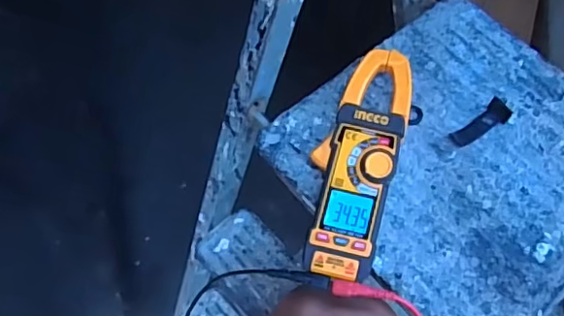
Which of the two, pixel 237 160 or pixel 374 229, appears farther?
pixel 237 160

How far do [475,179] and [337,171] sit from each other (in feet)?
0.381

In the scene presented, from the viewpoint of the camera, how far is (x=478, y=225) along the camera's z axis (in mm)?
437

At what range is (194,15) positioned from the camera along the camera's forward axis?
0.803m

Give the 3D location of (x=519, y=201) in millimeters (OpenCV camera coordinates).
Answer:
(193, 35, 441)

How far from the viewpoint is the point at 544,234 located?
1.404 feet

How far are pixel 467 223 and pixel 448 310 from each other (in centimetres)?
7.1

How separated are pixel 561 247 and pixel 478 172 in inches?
3.45

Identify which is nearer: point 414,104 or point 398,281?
point 398,281

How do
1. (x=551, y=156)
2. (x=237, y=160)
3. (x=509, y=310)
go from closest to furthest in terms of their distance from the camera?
(x=509, y=310), (x=551, y=156), (x=237, y=160)

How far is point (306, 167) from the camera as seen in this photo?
0.474 meters

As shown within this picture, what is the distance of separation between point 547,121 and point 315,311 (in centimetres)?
25.2

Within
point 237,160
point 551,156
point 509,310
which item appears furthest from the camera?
point 237,160

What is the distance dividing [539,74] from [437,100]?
0.319ft

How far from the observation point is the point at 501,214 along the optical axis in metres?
0.438

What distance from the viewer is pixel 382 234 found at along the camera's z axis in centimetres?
44.3

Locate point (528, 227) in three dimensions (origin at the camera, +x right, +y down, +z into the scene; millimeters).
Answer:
(196, 55, 432)

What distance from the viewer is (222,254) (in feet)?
2.174

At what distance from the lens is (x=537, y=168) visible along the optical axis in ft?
1.482

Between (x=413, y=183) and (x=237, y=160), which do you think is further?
(x=237, y=160)

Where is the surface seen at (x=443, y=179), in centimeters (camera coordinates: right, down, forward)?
(13.3, 1.8, 45.5)

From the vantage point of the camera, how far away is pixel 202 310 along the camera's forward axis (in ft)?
2.781

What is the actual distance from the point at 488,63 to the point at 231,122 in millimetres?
235
